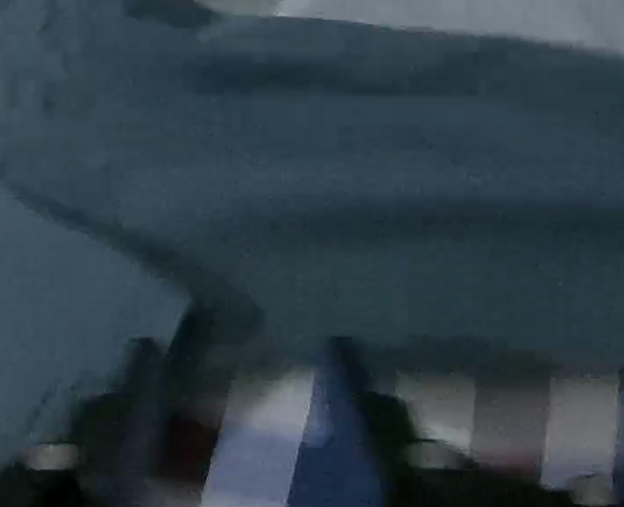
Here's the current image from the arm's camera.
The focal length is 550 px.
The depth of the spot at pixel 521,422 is 150 millimetres.
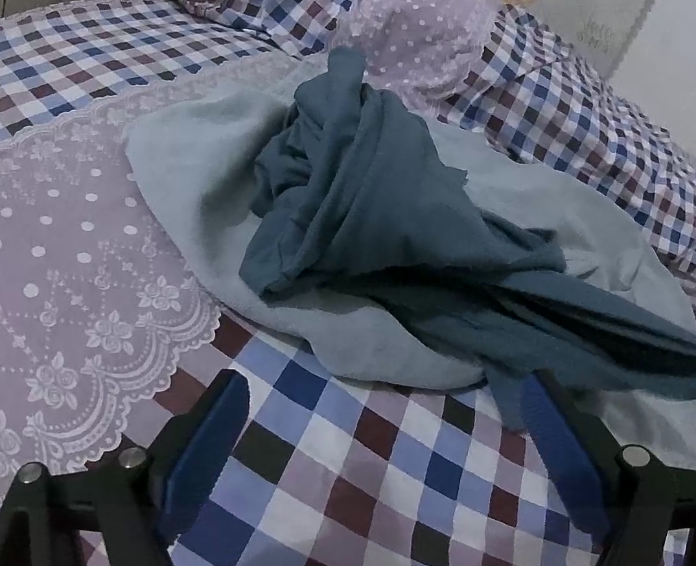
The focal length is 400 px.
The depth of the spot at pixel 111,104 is 296 millimetres.
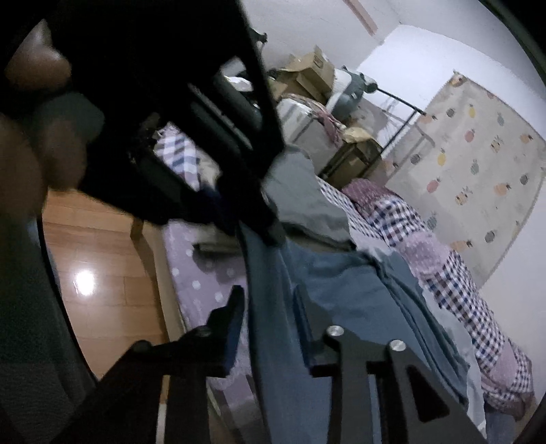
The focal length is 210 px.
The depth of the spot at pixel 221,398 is 127 millimetres.
